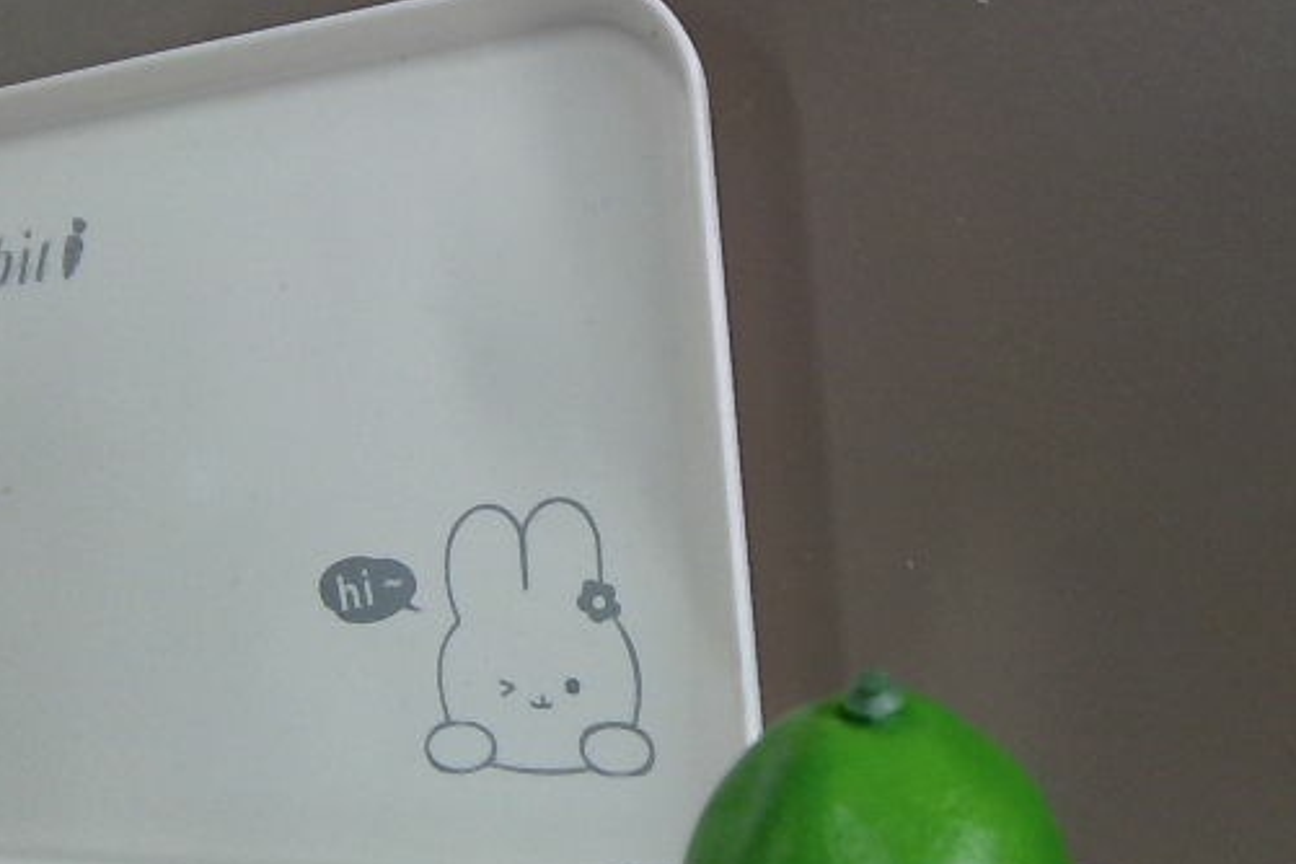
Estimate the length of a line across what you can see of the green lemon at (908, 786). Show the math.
Physical span ≈ 3.8 cm
Opposite edges: (717, 786), (1036, 786)
Span in the image = 1036 - 717 = 319 px
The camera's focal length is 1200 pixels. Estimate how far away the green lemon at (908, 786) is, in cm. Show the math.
Depth = focal length * physical span / span in the image = 1200 * 3.8 / 319 = 14.3 cm
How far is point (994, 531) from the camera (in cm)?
24.9
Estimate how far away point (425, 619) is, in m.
0.29
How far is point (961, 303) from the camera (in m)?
0.25
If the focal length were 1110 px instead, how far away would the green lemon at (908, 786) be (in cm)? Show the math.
Depth = focal length * physical span / span in the image = 1110 * 3.8 / 319 = 13.2 cm
